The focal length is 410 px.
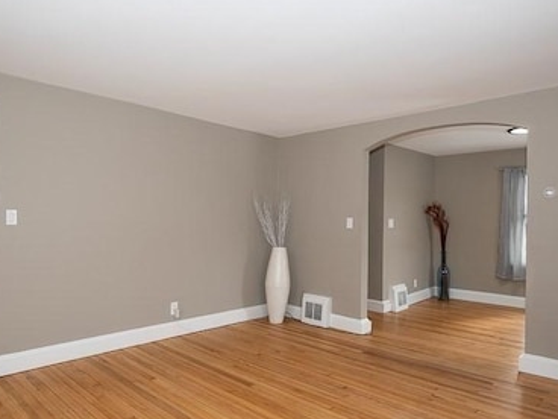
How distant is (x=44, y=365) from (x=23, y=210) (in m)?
1.32

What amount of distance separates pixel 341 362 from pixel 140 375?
5.72ft

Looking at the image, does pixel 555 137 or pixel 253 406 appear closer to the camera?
pixel 253 406

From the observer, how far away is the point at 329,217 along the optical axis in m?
4.99

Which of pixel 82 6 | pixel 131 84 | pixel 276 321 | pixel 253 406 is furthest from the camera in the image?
pixel 276 321

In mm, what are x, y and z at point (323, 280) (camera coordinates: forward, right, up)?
(5004, 537, -872)

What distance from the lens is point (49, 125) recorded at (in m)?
3.49

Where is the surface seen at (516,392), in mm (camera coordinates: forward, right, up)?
(3093, 1781, -1382)

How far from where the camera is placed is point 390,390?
10.0ft

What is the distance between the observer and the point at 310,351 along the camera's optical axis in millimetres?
3949

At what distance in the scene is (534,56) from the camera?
287 centimetres

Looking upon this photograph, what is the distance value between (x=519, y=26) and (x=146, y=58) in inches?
93.7

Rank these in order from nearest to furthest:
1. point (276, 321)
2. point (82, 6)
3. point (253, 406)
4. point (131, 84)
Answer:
point (82, 6) < point (253, 406) < point (131, 84) < point (276, 321)

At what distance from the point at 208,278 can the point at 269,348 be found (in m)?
1.15

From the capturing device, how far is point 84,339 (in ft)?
11.9

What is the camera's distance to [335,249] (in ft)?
16.1

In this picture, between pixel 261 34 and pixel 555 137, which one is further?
pixel 555 137

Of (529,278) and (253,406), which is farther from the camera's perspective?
(529,278)

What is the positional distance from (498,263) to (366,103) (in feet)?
13.2

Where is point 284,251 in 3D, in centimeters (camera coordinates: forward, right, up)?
(505, 6, -52)

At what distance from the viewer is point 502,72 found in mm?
3142

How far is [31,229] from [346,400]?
2.86 metres

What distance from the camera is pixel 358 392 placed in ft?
9.89
